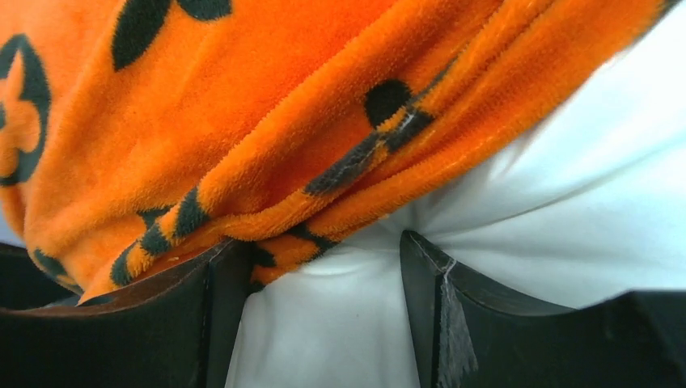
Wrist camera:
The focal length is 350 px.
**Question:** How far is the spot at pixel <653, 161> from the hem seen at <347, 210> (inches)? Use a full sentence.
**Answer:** The straight-line distance between the spot at pixel <653, 161> and the hem seen at <347, 210> is 3.5in.

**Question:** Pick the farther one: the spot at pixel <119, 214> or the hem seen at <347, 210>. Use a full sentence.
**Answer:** Of the spot at pixel <119, 214> and the hem seen at <347, 210>, the more remote from the camera is the spot at pixel <119, 214>.

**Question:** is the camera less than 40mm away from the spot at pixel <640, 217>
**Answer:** No

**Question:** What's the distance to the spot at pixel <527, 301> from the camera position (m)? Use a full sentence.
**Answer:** The estimated depth of the spot at pixel <527, 301> from the camera is 0.072m.

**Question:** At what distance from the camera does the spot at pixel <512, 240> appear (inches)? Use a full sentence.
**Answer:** From the viewpoint of this photo, the spot at pixel <512, 240> is 4.4in away.

